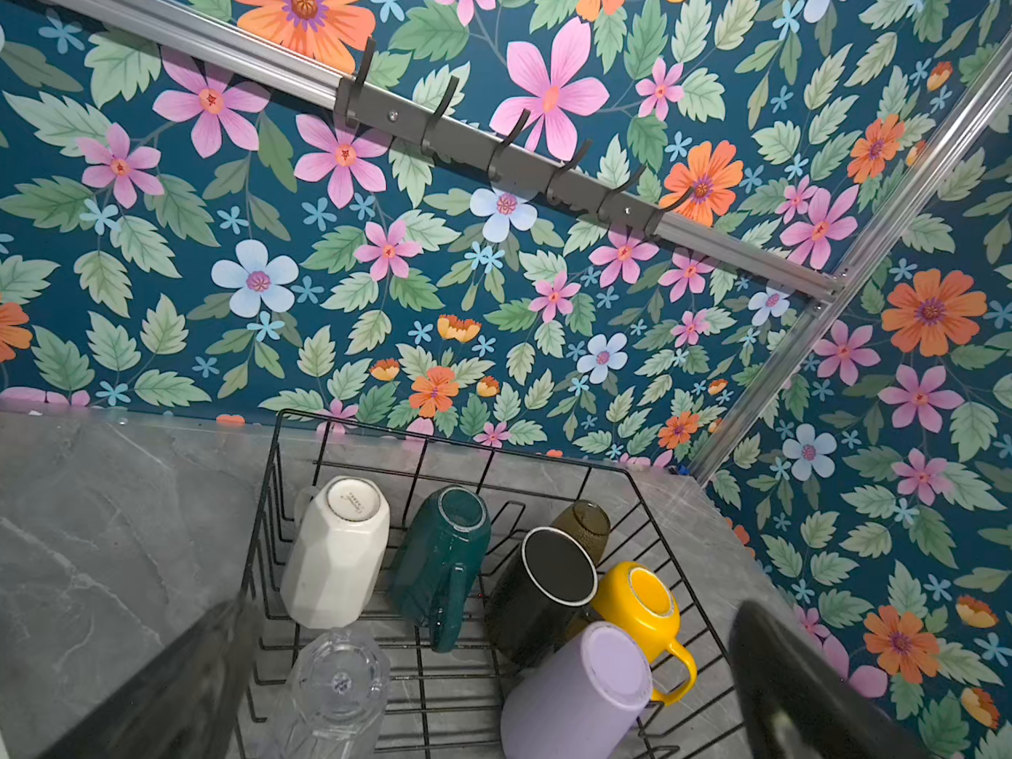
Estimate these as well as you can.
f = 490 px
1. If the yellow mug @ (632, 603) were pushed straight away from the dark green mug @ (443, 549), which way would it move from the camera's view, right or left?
right
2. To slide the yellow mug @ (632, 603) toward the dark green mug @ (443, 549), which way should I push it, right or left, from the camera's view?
left
